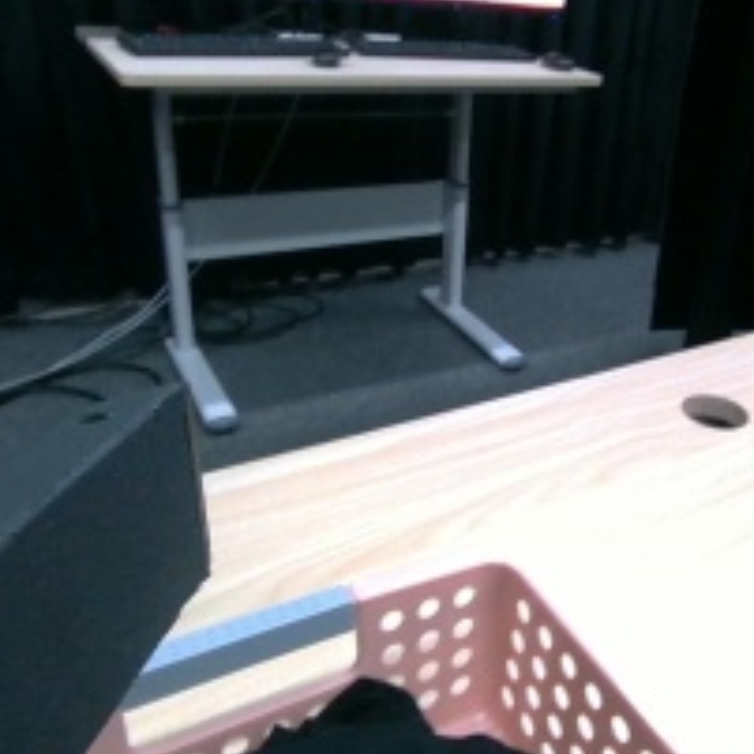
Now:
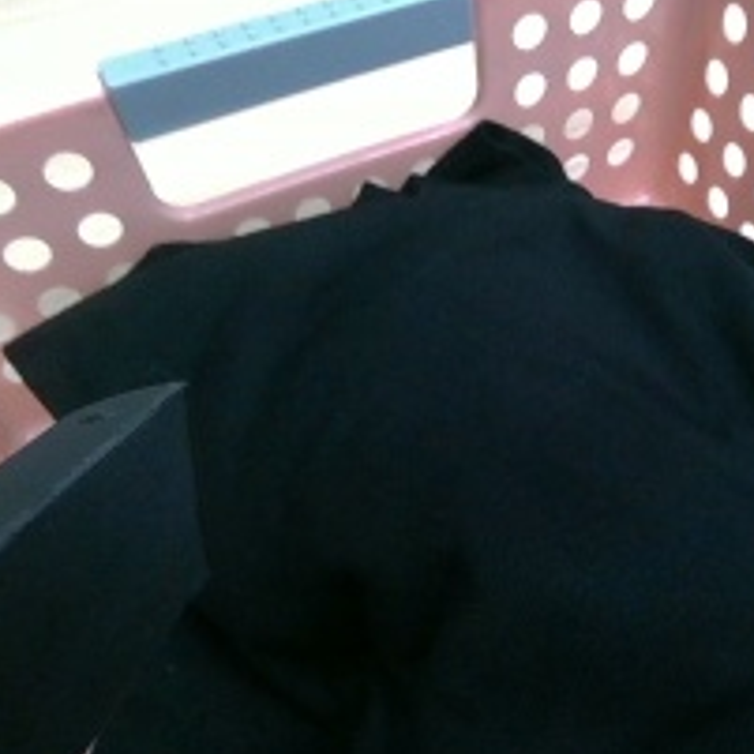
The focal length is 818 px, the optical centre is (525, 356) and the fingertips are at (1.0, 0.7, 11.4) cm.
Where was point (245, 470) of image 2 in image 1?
out of view
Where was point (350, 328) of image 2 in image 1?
out of view
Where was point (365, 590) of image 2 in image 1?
out of view
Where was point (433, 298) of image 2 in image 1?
out of view
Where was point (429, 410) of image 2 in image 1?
out of view
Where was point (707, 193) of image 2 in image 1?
[520, 716]
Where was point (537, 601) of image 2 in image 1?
out of view
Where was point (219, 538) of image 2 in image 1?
out of view
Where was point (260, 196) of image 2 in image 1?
[200, 739]
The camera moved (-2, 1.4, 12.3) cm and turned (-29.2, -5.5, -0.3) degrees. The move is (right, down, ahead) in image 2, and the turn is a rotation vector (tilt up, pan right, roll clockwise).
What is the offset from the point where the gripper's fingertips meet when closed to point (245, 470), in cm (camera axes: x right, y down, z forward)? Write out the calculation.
In image 1: out of view, so can't triangulate
Depth ≈ 15.7 cm
Right of the camera = (x - centre x) · depth / focal length = (245 - 525) · 15.7 / 818 = -5.4 cm
Down from the camera = (y - centre y) · depth / focal length = (470 - 356) · 15.7 / 818 = 2.2 cm
From the fingertips = (right, down, depth) - fingertips = (-5.4, 2.2, 15.7) - (1.0, 0.7, 11.4) = (-6.4, 1.5, 4.3) cm
Between the fingers? no
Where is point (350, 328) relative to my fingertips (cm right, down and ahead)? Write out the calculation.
In image 1: out of view, so can't triangulate
Depth ≈ 16.1 cm
Right of the camera = (x - centre x) · depth / focal length = (350 - 525) · 16.1 / 818 = -3.4 cm
Down from the camera = (y - centre y) · depth / focal length = (328 - 356) · 16.1 / 818 = -0.6 cm
From the fingertips = (right, down, depth) - fingertips = (-3.4, -0.6, 16.1) - (1.0, 0.7, 11.4) = (-4.4, -1.3, 4.7) cm
Between the fingers? no
